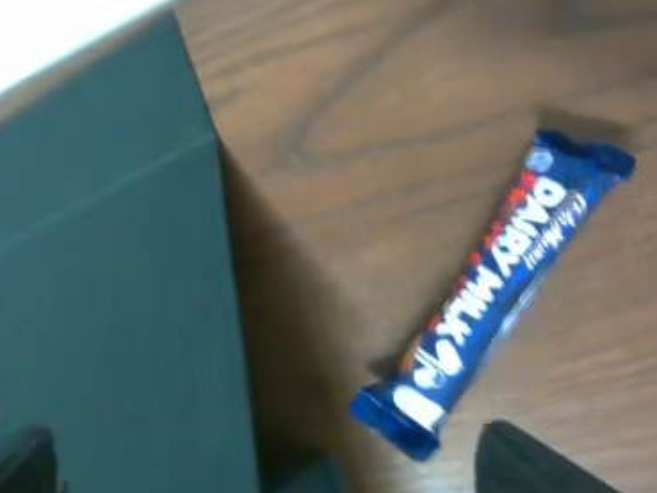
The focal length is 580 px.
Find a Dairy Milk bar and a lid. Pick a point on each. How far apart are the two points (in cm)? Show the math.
Dairy Milk bar: pixel (495, 298), depth ≈ 22.7 cm
Lid: pixel (88, 260), depth ≈ 31.9 cm
Difference across the image ≈ 18.8 cm
Depth difference = 31.9 − 22.7 = 9.2 cm
Distance = √(difference across the image² + depth difference²) = √(18.8² + 9.2²) = 20.9 cm
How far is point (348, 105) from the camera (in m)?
0.277
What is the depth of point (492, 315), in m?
0.228
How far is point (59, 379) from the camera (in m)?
0.292
